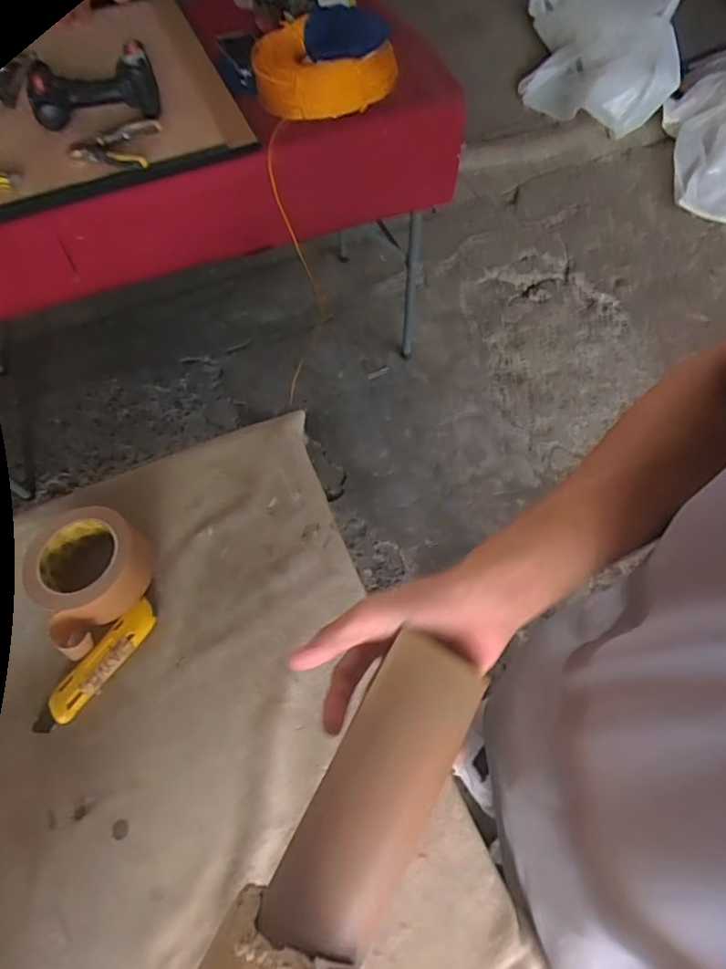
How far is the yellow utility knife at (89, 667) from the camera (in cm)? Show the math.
Edge pixels: (152, 605), (37, 732)
Actual size across the view ≈ 16.8 cm
Apparent size = √((152 - 37)² + (732 - 605)²) = 171 px
Focal length ≈ 550 px
Depth = focal length · actual size / apparent size = 550 · 16.8 / 171 = 54.0 cm
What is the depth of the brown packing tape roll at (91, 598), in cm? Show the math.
Edge pixels: (50, 636), (147, 539)
Actual size across the view ≈ 13.9 cm
Apparent size = √((147 - 50)² + (636 - 539)²) = 137 px
Depth = focal length · actual size / apparent size = 550 · 13.9 / 137 = 55.8 cm
